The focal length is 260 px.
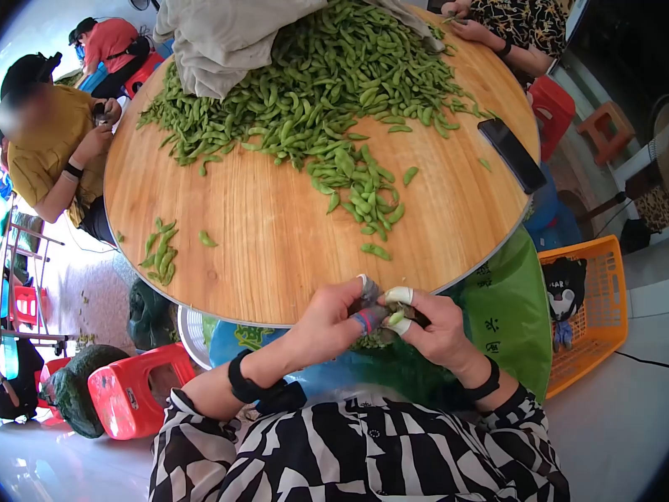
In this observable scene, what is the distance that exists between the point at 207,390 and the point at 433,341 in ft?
0.871

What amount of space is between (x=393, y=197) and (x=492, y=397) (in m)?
0.326

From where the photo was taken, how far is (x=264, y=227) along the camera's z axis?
376 millimetres

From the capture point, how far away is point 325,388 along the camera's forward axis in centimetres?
30.9

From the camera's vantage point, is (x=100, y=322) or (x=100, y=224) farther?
(x=100, y=322)

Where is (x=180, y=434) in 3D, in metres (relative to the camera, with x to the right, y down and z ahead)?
(-0.167, 0.199, 0.188)

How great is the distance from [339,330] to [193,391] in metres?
0.204

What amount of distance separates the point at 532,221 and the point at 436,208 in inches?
29.10

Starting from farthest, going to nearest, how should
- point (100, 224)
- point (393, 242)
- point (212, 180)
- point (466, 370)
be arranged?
point (100, 224) > point (212, 180) > point (393, 242) > point (466, 370)

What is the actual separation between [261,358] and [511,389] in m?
0.334

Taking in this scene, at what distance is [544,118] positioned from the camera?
3.132 feet

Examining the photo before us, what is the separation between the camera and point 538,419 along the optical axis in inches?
8.42

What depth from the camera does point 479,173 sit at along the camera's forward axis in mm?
377

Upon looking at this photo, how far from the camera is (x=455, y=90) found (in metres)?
0.415

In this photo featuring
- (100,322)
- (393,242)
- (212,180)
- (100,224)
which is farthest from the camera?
(100,322)

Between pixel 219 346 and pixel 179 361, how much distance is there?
0.682m

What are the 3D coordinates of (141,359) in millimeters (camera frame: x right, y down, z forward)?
(-716, 394, 687)

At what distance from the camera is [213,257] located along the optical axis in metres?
0.368

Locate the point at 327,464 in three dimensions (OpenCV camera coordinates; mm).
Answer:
(-4, 177, 159)

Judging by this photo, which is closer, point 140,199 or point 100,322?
point 140,199

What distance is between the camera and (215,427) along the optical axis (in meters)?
0.233

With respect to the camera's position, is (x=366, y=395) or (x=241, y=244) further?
(x=241, y=244)

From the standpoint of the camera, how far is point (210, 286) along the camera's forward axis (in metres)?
0.359
